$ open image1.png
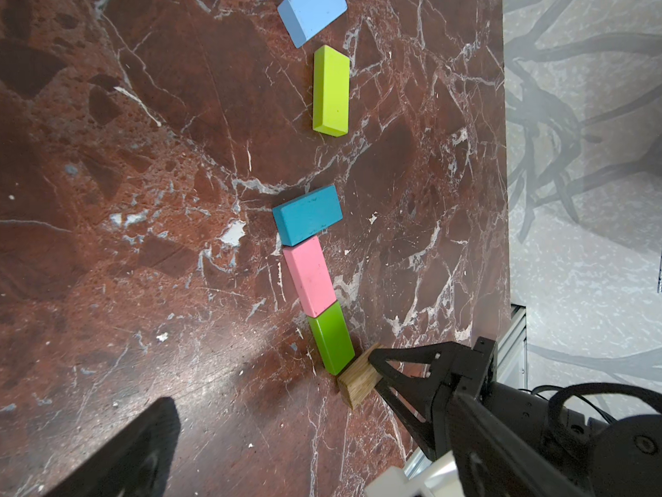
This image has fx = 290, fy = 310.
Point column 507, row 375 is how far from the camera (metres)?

0.635 metres

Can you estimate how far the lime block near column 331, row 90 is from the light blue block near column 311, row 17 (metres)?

0.050 metres

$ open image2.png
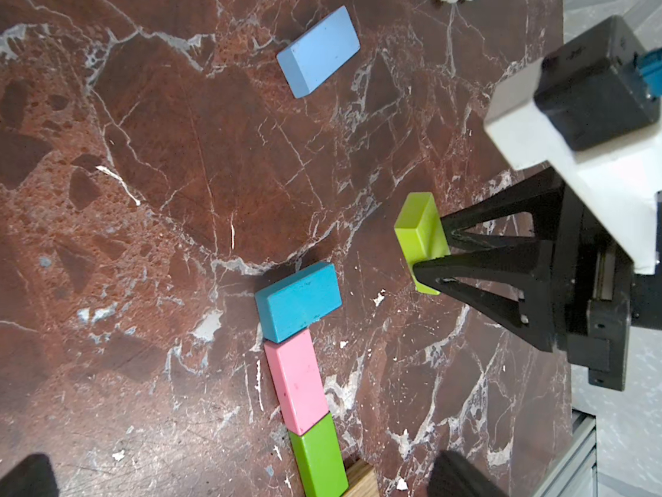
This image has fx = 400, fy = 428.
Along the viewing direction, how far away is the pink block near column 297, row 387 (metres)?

0.258 metres

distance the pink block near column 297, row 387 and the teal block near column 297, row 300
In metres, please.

0.053 metres

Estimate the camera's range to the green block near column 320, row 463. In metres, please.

0.276 metres

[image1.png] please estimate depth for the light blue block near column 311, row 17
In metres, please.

0.222 metres

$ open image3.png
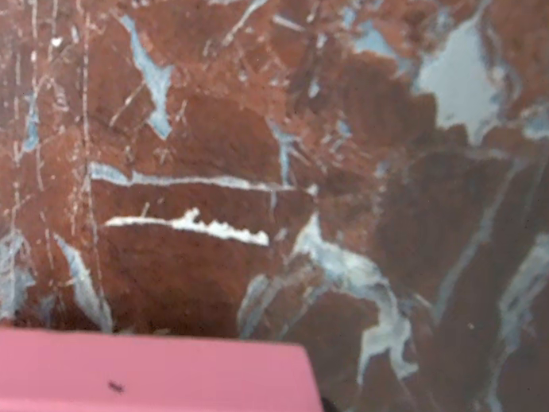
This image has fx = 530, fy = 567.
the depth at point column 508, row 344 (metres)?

0.138 metres

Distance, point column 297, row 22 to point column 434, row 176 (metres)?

0.040 metres

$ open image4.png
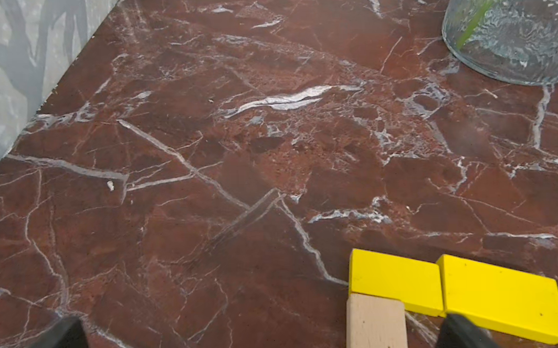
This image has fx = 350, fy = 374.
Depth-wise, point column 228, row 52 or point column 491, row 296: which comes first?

Point column 491, row 296

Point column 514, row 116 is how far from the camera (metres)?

0.300 metres

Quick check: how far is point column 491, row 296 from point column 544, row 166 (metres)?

0.123 metres

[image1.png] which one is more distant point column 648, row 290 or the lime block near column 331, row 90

Point column 648, row 290

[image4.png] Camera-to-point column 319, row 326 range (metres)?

0.214 metres

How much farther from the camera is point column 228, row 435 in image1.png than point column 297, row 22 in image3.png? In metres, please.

0.115 metres

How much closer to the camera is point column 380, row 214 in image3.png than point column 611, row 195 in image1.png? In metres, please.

0.435 metres

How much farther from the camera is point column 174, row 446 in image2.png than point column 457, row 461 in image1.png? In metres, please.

0.118 metres

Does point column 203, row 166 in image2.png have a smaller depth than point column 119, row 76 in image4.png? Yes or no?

Yes

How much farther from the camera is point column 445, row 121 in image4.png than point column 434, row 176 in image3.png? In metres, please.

0.180 metres

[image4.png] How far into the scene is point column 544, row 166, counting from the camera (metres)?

0.273 metres

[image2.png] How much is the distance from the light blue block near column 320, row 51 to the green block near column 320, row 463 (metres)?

0.256 metres

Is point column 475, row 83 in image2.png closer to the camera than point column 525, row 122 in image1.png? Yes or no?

Yes

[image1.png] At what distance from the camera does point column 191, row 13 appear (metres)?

0.177 metres

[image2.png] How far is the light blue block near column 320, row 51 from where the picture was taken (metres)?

0.261 metres

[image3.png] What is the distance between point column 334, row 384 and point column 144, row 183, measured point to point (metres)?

0.061 metres

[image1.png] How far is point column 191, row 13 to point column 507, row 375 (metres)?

0.761 metres

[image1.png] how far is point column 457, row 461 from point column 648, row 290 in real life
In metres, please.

0.703 metres

